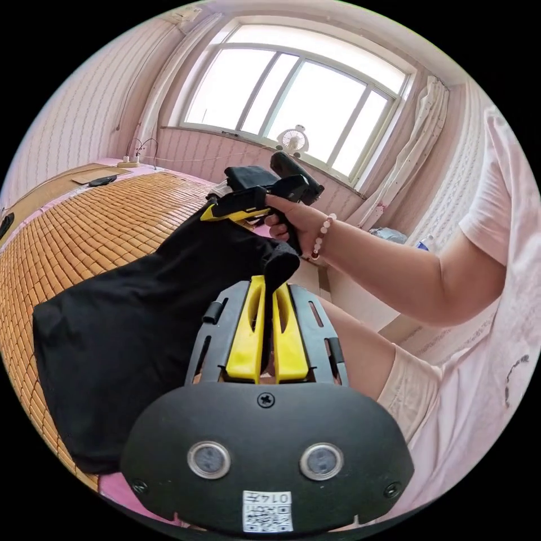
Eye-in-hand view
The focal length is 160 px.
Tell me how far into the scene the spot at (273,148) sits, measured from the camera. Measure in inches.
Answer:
approx. 47 inches
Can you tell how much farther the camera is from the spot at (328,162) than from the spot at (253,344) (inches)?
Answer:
approx. 49 inches
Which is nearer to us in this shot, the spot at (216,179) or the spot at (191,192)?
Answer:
the spot at (191,192)
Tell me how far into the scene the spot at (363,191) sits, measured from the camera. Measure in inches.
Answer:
approx. 50 inches
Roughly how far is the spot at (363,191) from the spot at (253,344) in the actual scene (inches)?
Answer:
approx. 67 inches
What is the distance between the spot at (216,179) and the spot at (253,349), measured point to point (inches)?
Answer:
approx. 71 inches
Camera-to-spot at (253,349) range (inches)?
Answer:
approx. 3 inches
